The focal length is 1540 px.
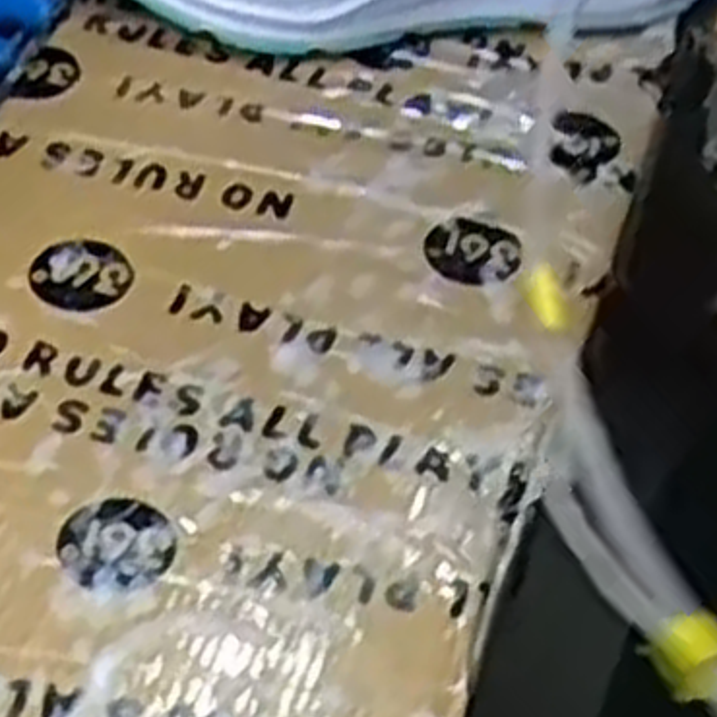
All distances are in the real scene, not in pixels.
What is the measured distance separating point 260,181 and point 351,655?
197 mm

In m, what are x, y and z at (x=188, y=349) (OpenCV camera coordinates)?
(-0.054, -0.003, 0.497)

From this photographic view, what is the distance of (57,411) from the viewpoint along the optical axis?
1.570 feet

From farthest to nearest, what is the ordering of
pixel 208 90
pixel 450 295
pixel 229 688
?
pixel 208 90, pixel 450 295, pixel 229 688

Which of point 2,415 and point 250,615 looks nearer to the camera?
point 250,615

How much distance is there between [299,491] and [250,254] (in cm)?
10.0

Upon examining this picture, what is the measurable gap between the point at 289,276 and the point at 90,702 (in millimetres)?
171

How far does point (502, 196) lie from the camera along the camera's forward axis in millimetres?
549

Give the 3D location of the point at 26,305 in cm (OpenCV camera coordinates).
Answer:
(-10.8, -1.7, 50.6)

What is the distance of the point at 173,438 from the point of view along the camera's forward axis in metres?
0.473

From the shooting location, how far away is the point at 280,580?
1.442 feet

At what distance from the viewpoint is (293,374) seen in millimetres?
494

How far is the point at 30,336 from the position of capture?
1.630ft

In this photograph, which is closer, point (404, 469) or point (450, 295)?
point (404, 469)

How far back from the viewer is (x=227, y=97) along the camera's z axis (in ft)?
1.907

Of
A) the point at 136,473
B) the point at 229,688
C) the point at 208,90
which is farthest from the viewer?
the point at 208,90

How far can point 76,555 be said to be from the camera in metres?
0.444

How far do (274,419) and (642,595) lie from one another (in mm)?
156

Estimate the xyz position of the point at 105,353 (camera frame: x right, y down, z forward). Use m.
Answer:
(-0.081, -0.001, 0.494)

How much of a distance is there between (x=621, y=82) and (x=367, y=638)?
10.49 inches

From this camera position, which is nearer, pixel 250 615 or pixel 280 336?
pixel 250 615

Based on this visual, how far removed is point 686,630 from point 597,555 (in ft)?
0.118

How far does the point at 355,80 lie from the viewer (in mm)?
592
